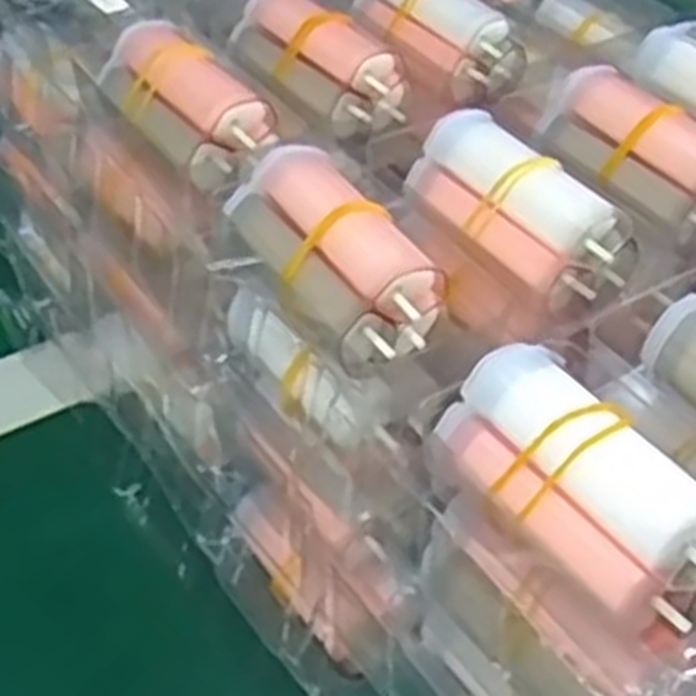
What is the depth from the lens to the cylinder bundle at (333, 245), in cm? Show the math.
Edge pixels: (255, 164), (422, 350)
True size across the view ≈ 6.6 cm
Size in pixels = √((422 − 255)² + (350 − 164)²) = 250 px
Focal length ≈ 1120 px
Depth = focal length × true size ÷ size in pixels = 1120 × 6.6 ÷ 250 = 29.6 cm
